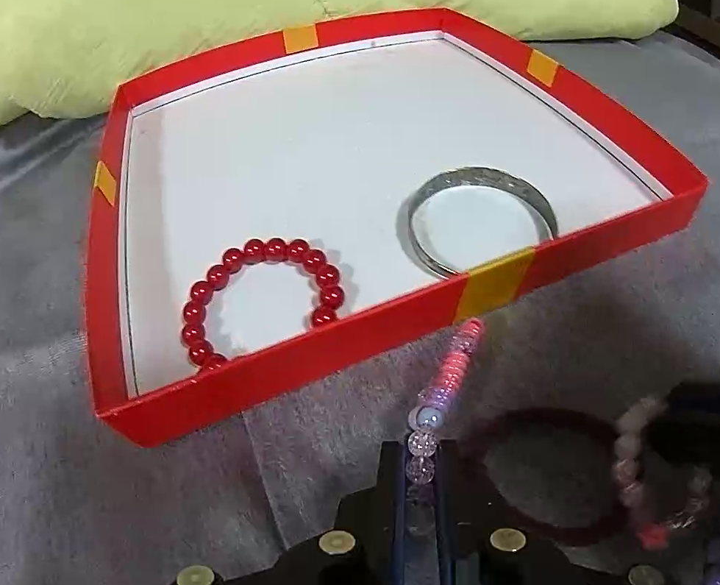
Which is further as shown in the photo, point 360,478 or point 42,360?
point 42,360

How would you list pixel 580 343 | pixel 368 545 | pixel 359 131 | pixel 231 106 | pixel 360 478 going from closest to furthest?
1. pixel 368 545
2. pixel 360 478
3. pixel 580 343
4. pixel 359 131
5. pixel 231 106

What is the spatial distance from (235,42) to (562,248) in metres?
0.278

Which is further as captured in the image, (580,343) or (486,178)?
(486,178)

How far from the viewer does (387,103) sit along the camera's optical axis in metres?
0.253

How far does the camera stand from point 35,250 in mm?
213

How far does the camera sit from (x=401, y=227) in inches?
7.23

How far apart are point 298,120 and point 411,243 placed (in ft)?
0.398

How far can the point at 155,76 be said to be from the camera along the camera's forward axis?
278 mm

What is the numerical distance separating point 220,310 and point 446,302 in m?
0.085

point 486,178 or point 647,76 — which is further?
point 647,76

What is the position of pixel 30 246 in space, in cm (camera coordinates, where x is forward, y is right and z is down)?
(21.7, -19.8, -3.3)

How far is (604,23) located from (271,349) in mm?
451

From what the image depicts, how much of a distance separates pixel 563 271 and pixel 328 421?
103 millimetres

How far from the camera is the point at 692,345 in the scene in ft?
0.461

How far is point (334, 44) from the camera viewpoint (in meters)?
0.313

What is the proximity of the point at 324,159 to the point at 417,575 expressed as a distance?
0.185m

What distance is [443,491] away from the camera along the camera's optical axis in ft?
0.299

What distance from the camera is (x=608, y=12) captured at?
33.8 centimetres

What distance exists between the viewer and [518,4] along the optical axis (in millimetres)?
318

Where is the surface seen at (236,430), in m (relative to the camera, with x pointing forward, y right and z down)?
(0.138, -0.041, 0.044)

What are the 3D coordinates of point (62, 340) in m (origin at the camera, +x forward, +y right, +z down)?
(0.169, -0.134, 0.017)

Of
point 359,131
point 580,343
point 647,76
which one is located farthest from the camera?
point 647,76
